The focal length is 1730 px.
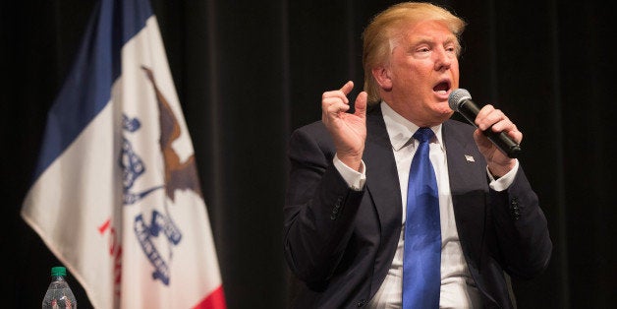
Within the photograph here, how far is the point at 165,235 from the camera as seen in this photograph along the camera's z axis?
5.25 metres

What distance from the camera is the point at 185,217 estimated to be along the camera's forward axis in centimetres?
532

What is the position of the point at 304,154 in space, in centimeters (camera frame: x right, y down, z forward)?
(-1, 0, 516)

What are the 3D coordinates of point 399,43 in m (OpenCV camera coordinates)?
(0.29, -0.35, 5.51)

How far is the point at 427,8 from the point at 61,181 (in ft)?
4.26

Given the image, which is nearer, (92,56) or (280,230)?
(92,56)

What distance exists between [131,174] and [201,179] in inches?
65.1

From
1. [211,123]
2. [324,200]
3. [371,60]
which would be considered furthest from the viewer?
[211,123]

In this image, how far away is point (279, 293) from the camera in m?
7.01

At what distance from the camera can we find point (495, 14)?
7988mm

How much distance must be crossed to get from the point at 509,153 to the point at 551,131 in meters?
3.63

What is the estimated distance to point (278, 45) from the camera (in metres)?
7.11

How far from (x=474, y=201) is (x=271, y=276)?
2040 millimetres

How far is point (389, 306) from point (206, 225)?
0.78 meters

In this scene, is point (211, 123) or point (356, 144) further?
point (211, 123)

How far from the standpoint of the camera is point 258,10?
23.4 ft

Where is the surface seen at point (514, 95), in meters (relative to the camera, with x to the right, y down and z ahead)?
(0.94, -0.27, 7.91)

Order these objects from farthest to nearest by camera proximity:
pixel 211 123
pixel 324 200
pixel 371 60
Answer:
pixel 211 123, pixel 371 60, pixel 324 200

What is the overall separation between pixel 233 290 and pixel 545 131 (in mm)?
1796

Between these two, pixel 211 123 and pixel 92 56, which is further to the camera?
pixel 211 123

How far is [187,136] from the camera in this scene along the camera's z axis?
541cm

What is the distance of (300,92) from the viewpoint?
7.24 metres

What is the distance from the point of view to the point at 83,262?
5.14 meters
